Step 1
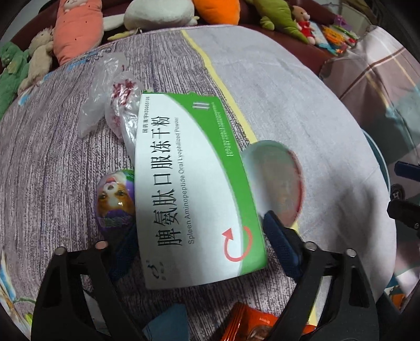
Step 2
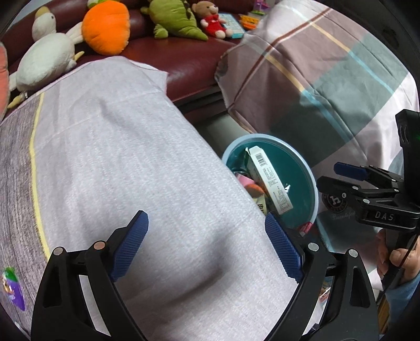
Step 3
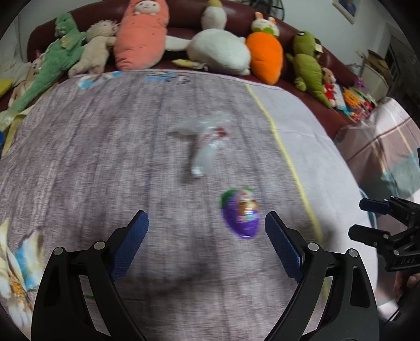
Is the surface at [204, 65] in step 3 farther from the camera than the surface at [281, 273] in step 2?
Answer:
yep
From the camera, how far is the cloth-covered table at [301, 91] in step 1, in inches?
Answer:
about 8.0in
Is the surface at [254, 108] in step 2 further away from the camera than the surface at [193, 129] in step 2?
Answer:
yep
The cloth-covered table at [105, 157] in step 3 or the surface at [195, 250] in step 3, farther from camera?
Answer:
the cloth-covered table at [105, 157] in step 3
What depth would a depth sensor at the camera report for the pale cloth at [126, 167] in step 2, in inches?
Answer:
about 6.9in
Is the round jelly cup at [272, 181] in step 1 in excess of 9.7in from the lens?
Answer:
nope
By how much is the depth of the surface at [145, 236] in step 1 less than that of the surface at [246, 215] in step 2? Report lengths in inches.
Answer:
4.0in
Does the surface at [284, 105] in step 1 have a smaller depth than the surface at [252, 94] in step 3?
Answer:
yep
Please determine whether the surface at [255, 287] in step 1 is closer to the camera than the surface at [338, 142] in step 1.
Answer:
yep
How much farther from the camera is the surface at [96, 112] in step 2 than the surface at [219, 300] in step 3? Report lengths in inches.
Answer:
3.0in
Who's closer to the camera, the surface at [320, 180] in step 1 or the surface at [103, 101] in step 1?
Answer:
the surface at [103, 101] in step 1
